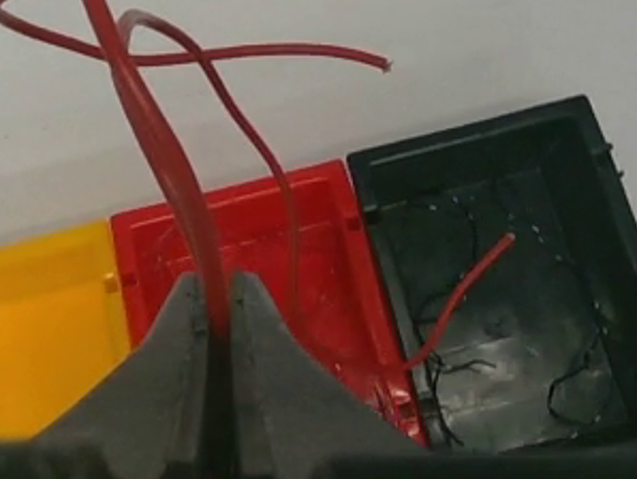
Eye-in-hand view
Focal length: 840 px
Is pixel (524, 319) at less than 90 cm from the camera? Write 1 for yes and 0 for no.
1
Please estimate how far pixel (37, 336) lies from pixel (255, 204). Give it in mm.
~158 mm.
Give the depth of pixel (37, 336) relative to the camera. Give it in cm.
~46.8 cm.
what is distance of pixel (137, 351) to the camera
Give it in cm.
~10.4 cm.
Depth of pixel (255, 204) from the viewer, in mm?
~417 mm.
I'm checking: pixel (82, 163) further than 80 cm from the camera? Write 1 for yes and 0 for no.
0
